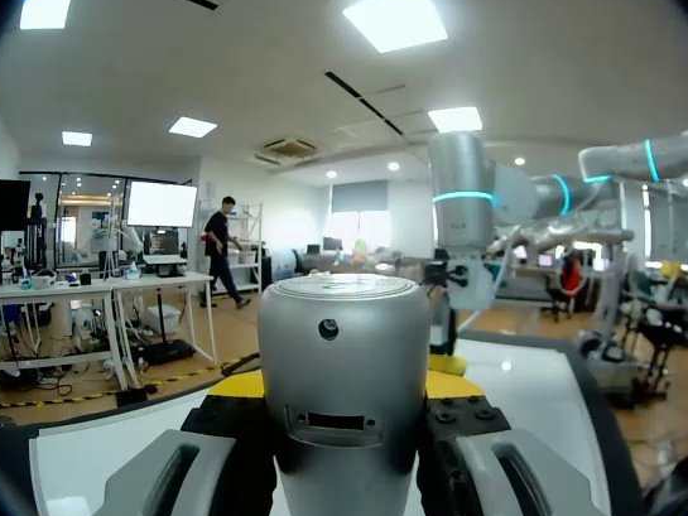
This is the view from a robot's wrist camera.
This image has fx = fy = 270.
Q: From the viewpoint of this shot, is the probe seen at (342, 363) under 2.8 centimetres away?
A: no
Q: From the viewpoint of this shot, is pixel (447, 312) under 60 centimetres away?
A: yes
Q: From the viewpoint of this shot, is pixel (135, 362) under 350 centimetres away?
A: yes
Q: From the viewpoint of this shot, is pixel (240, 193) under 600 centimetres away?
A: yes
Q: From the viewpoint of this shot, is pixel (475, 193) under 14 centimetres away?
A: no
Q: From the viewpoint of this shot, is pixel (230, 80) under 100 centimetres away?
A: no
